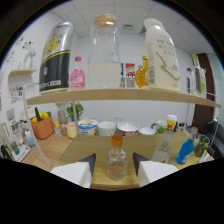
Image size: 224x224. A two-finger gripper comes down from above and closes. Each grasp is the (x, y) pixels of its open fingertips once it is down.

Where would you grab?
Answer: [[104, 154], [128, 153]]

